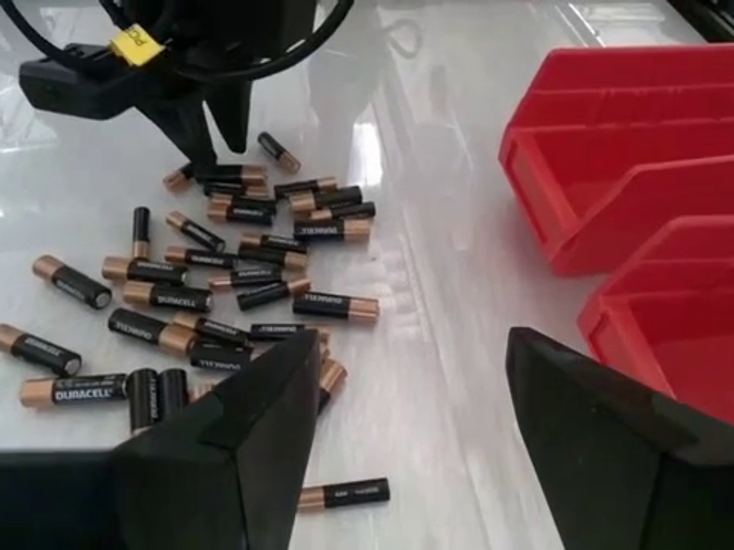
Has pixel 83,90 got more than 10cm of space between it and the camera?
yes
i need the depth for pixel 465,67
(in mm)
Close to 459mm.
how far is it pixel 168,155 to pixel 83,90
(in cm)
Looks like 15.1cm.
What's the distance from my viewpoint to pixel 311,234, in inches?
Estimated at 12.4in.
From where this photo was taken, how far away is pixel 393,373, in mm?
Close to 270mm.
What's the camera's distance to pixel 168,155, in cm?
Pixel 168,155 sits about 36.7cm away.
